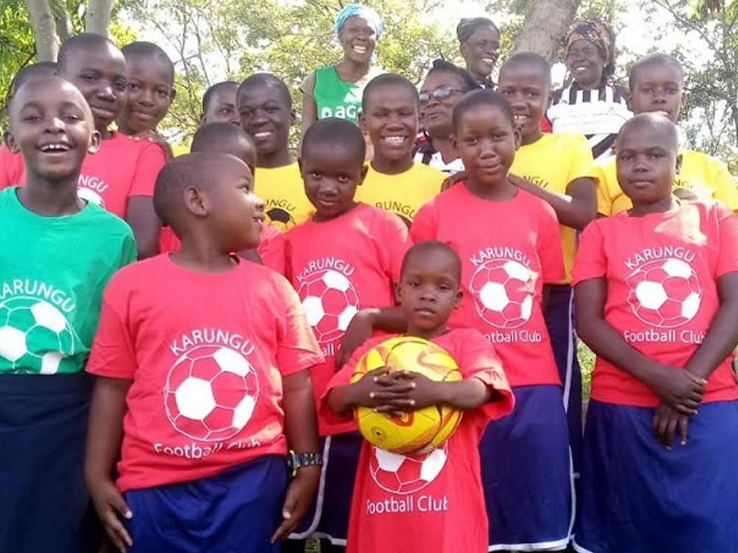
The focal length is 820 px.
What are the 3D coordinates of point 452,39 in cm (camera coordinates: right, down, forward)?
(154, -438, 1509)

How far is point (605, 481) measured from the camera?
2503mm

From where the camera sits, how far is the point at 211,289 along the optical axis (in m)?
2.08

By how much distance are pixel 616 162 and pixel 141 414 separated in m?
1.65

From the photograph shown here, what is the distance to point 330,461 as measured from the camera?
264 cm

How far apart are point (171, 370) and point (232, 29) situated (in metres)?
15.5

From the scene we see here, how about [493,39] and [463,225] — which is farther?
[493,39]

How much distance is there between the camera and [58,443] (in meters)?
2.17

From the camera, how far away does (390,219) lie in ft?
8.59

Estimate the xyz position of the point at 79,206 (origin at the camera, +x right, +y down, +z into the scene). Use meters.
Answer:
(-0.78, -0.19, 2.30)

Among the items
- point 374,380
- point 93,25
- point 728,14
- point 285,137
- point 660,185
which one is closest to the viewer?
point 374,380

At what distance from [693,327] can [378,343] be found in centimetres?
96

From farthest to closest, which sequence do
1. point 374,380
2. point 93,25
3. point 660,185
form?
point 93,25, point 660,185, point 374,380

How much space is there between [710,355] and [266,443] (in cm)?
128

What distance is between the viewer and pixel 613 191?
2.94 m

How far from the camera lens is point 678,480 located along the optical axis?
2353 mm

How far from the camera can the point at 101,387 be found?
2.12m

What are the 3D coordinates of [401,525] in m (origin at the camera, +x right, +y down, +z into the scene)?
(0.09, 0.65, 2.15)

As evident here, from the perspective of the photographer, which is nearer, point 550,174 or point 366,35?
point 550,174

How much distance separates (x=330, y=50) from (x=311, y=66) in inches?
21.6

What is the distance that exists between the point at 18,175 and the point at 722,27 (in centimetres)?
1243

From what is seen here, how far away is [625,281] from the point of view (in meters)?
2.47
